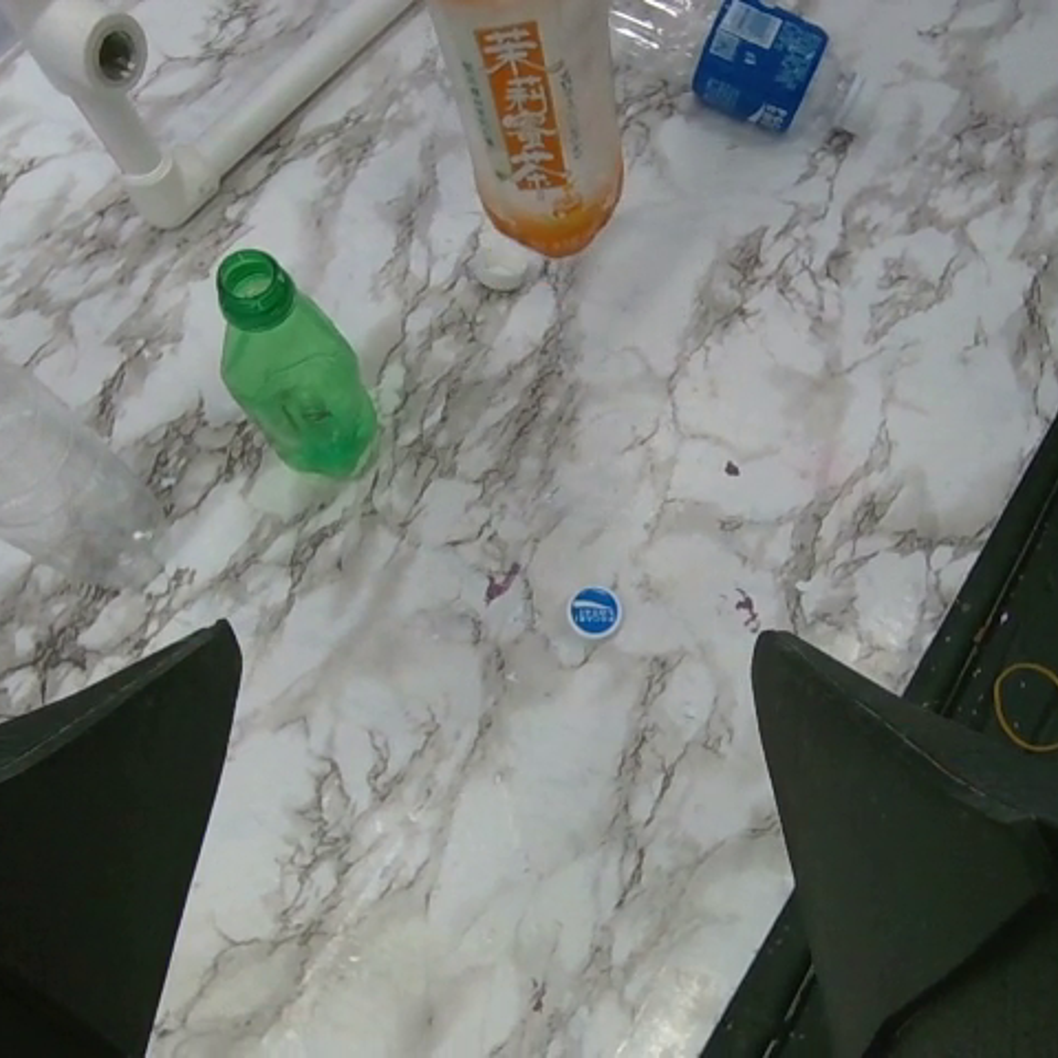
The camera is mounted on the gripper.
- Do you know how wide the green bottle at (x=289, y=364) is in inches? Return JSON.
- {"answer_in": 2.2}
- distance from the green bottle at (x=289, y=364) to the orange bottle at (x=530, y=60) in inches? Return JSON.
- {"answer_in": 6.4}
- Identify the one closer to the camera: the green bottle at (x=289, y=364) or the orange bottle at (x=530, y=60). Return JSON.
- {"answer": "orange bottle"}
